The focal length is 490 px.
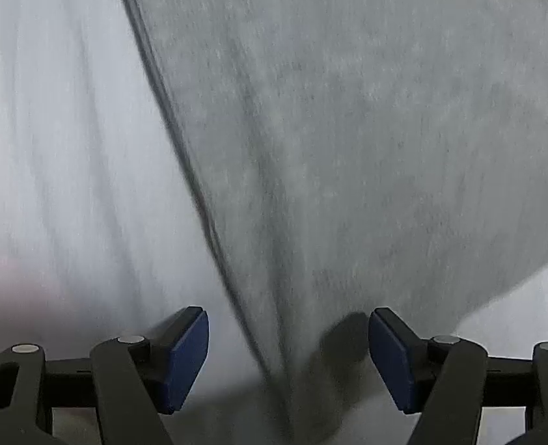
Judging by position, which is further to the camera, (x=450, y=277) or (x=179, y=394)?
(x=450, y=277)

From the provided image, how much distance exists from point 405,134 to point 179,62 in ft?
0.30

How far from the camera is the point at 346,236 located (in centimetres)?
17.1

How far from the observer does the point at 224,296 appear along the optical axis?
0.16 m

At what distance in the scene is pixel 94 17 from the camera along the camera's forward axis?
152mm

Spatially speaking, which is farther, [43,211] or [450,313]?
[450,313]

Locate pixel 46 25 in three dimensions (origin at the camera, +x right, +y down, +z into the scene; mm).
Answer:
(-80, -68, 147)

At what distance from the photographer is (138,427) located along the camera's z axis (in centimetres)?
7.1

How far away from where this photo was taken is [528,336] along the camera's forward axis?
198 mm

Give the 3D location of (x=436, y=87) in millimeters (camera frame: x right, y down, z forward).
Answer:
(69, -57, 194)

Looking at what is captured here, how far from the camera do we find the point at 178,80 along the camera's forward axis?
159mm

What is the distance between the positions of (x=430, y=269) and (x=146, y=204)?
0.353ft

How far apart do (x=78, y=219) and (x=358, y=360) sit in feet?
0.35

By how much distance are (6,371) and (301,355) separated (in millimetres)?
99

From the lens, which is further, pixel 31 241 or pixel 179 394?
pixel 31 241

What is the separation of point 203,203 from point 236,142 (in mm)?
24

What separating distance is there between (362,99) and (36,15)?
126 mm

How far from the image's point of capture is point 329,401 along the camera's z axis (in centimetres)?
16.2

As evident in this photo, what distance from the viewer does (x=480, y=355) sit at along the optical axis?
0.10 meters

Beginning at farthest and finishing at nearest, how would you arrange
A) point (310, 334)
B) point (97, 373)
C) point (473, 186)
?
point (473, 186), point (310, 334), point (97, 373)

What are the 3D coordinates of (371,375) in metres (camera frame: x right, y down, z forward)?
(0.035, 0.056, 0.169)

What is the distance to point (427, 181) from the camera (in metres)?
0.18

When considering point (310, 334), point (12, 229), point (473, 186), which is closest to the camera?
point (12, 229)
